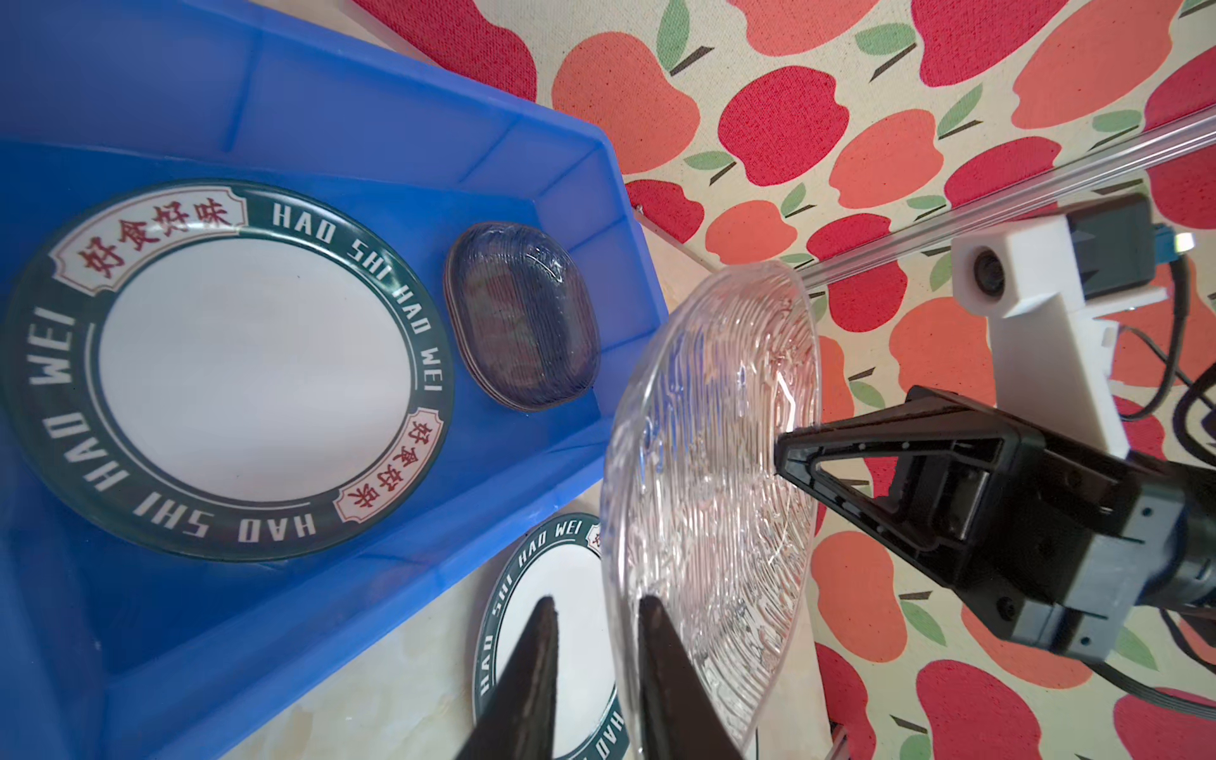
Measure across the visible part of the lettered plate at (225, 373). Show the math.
Actual size ~ 16.9 cm
Edge pixels: (214, 558), (241, 182)
Apparent size = sqrt((241 - 214)**2 + (558 - 182)**2) = 377 px
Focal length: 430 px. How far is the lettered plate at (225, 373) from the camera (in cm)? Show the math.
Distance from the camera = focal length * actual size / apparent size = 430 * 16.9 / 377 = 19.3 cm
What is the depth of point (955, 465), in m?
0.17
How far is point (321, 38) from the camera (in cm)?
19.2
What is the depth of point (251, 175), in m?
0.24
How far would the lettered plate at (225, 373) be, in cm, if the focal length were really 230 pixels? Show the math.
Distance from the camera = focal length * actual size / apparent size = 230 * 16.9 / 377 = 10.3 cm
